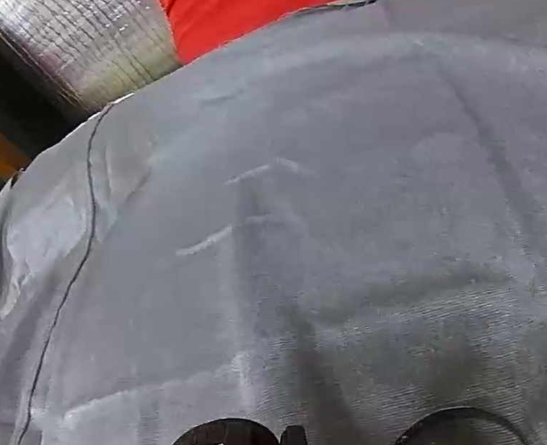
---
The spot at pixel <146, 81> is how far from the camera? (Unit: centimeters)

It's about 97.4 centimeters away.

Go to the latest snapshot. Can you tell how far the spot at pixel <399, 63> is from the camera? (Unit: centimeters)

Roughly 35.2 centimeters.

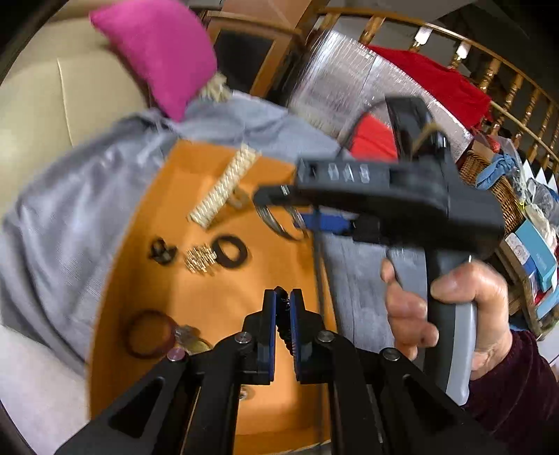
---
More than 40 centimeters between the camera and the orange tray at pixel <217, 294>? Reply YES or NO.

NO

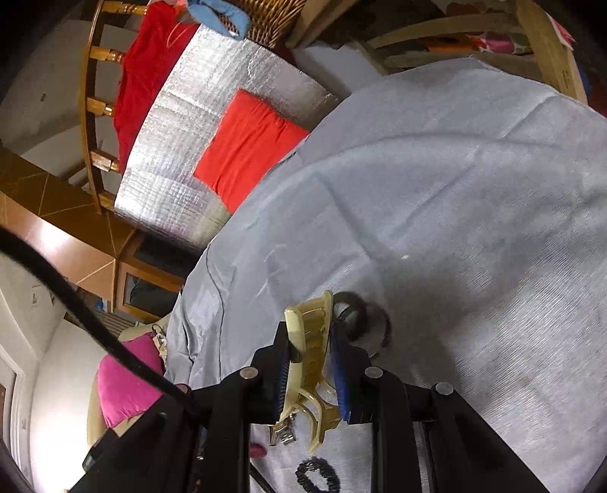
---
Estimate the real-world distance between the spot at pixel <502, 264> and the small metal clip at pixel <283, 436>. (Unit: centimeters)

~27.7 centimeters

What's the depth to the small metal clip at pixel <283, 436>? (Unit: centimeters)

About 21.8 centimeters.

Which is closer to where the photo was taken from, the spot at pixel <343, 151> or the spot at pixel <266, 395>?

The spot at pixel <266, 395> is nearer the lens.

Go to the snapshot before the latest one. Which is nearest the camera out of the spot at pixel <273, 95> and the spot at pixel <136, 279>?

It's the spot at pixel <136, 279>.

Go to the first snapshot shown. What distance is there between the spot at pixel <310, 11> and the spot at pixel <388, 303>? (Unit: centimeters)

The distance is about 50.4 centimeters.

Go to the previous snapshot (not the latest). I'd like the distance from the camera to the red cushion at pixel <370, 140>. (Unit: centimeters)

Maybe 88.4 centimeters.

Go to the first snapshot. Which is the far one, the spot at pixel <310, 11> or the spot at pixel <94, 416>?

The spot at pixel <310, 11> is more distant.

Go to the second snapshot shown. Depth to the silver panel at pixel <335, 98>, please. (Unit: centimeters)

Roughly 88.8 centimeters.

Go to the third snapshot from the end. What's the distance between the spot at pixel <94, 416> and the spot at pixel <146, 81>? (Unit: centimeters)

Somewhere around 85.9 centimeters.

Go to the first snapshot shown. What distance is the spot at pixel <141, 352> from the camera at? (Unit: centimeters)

That's 28.7 centimeters.

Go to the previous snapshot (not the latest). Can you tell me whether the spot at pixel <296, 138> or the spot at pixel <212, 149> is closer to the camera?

Pretty sure it's the spot at pixel <212, 149>.

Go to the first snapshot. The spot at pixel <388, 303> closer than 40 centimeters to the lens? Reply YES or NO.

YES

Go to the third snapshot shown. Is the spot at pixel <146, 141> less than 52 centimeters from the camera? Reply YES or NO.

NO

